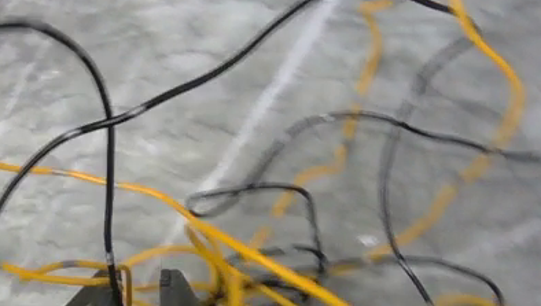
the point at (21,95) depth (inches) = 7.7
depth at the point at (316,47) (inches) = 7.4
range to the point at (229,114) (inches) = 7.5
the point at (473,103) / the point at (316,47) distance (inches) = 1.9
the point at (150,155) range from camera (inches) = 7.5
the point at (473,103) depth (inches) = 7.2
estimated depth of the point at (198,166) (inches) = 7.4
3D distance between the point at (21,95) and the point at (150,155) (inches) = 2.0
